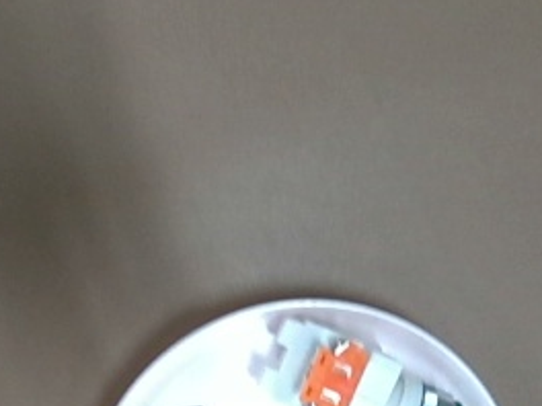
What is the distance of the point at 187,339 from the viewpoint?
1.040ft

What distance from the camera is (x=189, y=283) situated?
334 mm

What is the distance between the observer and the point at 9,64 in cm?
32.3

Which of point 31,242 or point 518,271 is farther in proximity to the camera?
point 518,271

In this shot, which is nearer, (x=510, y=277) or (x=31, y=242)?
(x=31, y=242)

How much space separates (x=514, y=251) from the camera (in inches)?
13.88

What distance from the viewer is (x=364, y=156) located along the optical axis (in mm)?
343

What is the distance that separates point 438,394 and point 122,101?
0.177m

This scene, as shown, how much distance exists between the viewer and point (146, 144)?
1.086 ft

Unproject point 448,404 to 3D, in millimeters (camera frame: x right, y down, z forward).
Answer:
(72, 82, 323)

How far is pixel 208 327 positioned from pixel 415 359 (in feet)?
0.288

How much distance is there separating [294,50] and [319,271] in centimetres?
9.3

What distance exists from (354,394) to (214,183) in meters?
0.104

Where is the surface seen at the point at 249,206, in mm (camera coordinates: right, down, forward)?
(-10, 2, 337)

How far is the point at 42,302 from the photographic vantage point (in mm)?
325

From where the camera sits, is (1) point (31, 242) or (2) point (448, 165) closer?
(1) point (31, 242)

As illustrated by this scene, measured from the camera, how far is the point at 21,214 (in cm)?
32.4

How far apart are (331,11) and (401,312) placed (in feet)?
0.429

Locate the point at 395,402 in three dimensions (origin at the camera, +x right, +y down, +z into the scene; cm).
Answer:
(4.9, 8.0, 31.7)

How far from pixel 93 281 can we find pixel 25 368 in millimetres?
47

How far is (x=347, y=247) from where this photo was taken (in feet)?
1.124
